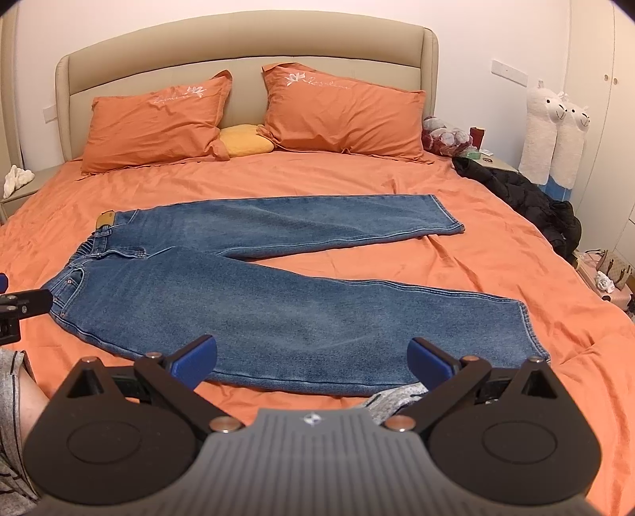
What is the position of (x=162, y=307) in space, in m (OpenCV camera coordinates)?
(-0.249, 0.062, 0.426)

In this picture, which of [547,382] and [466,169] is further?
[466,169]

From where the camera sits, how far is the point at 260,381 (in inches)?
13.60

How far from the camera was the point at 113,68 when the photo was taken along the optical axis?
2.943 feet

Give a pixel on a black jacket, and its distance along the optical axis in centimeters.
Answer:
(520,198), 101.6 centimeters

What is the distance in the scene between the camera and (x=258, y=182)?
0.807m

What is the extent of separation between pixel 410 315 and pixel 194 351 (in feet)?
1.301

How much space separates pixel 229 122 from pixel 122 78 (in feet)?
2.069

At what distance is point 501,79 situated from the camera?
1242 mm

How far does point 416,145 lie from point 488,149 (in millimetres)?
832

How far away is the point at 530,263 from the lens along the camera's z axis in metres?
0.580

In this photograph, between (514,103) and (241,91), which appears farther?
(514,103)

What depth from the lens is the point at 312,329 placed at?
0.418m

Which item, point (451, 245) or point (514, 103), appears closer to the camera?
point (451, 245)

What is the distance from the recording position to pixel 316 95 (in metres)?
0.998

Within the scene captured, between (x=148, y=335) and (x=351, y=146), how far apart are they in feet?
3.156

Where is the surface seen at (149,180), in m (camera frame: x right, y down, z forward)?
(-0.566, -0.298, 0.842)

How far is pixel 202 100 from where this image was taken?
36.73 inches
